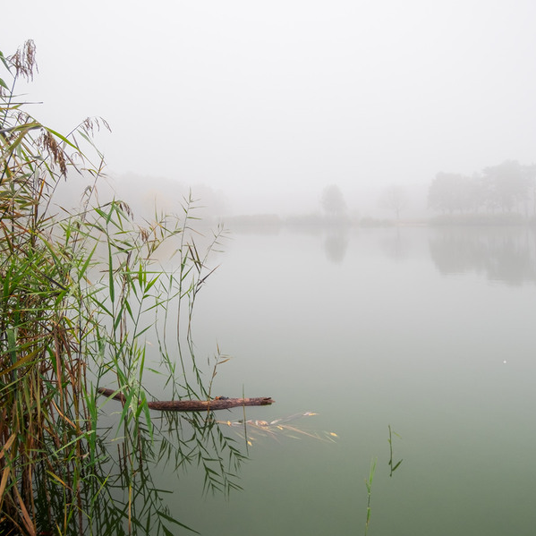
distance from camera to the driftwood log: 3.97 m.
